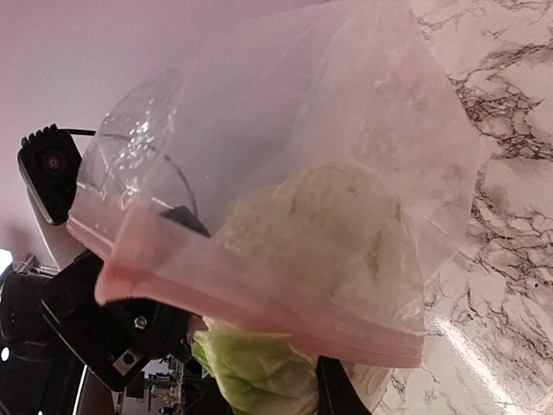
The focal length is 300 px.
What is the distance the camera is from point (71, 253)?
0.487 ft

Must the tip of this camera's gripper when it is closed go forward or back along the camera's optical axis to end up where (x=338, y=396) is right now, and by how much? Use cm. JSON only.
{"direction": "back", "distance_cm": 3.6}

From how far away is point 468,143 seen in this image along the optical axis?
0.795ft

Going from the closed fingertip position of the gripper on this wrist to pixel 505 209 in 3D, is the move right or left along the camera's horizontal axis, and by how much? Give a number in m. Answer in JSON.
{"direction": "right", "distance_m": 0.196}

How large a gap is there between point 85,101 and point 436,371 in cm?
81.4

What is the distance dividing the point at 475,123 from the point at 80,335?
350 millimetres

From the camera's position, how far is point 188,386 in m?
3.021

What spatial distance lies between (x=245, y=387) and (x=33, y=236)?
97.8cm

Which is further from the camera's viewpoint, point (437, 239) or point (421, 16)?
point (421, 16)

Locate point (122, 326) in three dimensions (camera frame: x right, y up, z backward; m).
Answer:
(-0.079, -0.065, -0.137)

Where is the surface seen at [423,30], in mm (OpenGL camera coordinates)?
(205, 232, -312)

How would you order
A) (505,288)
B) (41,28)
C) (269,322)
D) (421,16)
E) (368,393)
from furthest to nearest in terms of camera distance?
1. (41,28)
2. (421,16)
3. (505,288)
4. (368,393)
5. (269,322)

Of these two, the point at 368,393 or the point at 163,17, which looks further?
the point at 163,17

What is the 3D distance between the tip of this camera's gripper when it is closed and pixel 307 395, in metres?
0.034

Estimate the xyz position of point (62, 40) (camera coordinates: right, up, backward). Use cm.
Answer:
(-49.2, 39.2, -51.3)

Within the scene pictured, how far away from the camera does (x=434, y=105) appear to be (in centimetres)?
28.8

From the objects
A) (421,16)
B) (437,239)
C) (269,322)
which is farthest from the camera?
(421,16)

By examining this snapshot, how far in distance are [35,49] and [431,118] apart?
2.749 feet

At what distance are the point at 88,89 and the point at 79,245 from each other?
61.2 centimetres

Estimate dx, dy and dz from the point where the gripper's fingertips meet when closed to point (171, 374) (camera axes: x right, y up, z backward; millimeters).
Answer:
(-1252, -2112, -3156)

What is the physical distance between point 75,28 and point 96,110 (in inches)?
8.34

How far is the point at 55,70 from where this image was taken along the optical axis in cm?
54.3

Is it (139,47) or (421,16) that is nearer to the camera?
(421,16)

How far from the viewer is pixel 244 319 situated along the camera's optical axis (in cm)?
6.6

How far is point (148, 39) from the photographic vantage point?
55.6 centimetres

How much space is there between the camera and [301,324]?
0.225 ft

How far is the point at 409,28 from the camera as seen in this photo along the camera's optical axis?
0.334 meters
